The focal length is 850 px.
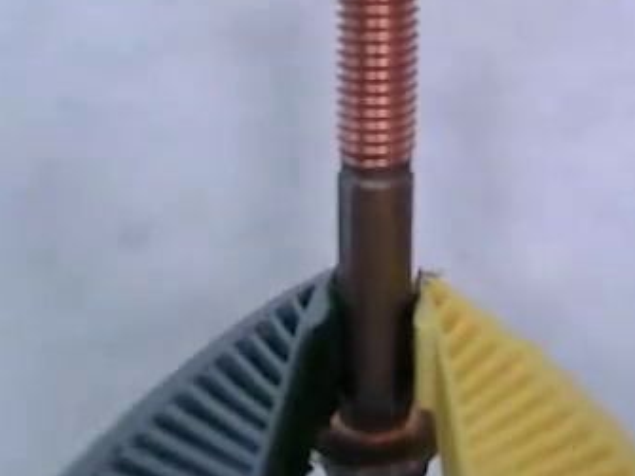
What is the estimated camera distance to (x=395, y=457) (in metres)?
0.13

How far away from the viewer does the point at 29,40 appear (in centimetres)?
17.4

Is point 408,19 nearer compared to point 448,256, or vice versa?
point 408,19

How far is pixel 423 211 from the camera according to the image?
17.2 cm

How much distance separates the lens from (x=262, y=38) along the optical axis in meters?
0.16

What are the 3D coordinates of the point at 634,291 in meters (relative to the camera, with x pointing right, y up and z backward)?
(0.064, -0.011, -0.170)

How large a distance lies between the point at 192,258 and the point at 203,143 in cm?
2.8

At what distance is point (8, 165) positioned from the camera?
190mm

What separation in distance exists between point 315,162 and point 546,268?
52mm

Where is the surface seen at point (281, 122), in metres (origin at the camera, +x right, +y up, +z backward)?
(-0.007, 0.023, -0.172)

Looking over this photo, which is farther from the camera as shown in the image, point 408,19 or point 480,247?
point 480,247

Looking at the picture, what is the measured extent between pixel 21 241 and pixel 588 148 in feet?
0.41

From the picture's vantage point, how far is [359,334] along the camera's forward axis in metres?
0.12

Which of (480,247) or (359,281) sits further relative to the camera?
(480,247)

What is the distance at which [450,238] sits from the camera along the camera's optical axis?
17.4cm

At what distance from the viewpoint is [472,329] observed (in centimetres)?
12.0

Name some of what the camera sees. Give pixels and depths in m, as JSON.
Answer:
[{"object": "copper bolt", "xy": [378, 139], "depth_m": 0.116}]

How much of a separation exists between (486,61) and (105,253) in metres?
0.09
